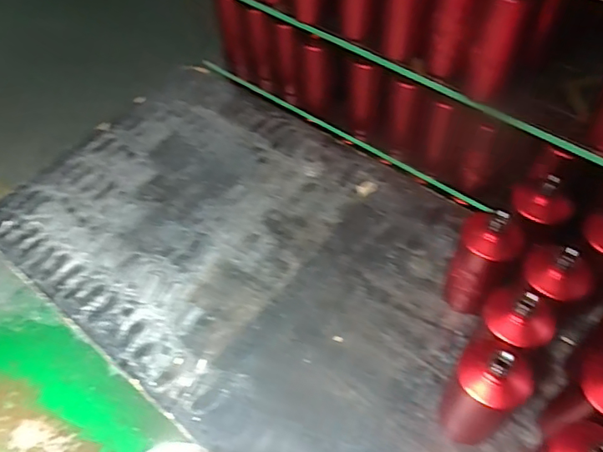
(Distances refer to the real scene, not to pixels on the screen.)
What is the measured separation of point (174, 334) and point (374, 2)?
64.0 cm

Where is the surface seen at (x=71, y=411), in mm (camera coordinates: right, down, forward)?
(-590, 476, 1336)

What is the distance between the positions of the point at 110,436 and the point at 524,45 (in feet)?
4.088

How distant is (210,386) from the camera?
0.807m

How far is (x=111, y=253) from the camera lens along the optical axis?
3.131 ft

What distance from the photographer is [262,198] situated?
1.000 meters

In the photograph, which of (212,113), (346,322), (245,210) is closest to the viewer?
(346,322)

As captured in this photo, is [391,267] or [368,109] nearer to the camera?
[391,267]

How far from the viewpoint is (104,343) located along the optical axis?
0.853 metres

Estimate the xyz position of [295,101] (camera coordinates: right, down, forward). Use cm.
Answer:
(-1.4, -28.8, 120.1)

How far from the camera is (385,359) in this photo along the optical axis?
80.0 cm

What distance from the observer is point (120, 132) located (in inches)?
44.51

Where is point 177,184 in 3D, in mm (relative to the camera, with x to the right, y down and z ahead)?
(-249, -83, 1047)

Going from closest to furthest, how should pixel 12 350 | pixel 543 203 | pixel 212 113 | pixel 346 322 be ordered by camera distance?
pixel 543 203 < pixel 346 322 < pixel 212 113 < pixel 12 350

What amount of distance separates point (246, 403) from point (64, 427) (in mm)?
778

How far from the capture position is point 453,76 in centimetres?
83.9

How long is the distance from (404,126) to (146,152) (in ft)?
1.766

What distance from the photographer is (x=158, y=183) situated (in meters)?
1.051

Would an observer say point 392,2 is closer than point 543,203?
No

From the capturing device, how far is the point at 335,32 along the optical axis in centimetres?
95.2

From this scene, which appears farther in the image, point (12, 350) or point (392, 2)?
point (12, 350)

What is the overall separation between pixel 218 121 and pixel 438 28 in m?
0.526

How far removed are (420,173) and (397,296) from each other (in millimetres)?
320
